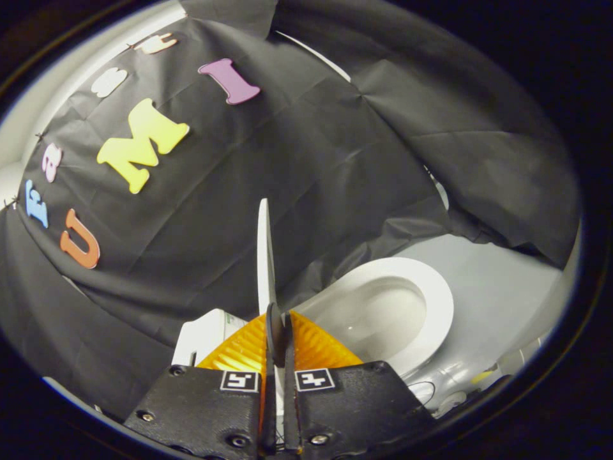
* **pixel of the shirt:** not in frame
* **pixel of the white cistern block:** x=207, y=335
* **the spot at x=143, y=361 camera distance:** 72 cm
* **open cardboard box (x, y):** no open cardboard box visible
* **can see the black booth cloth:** yes
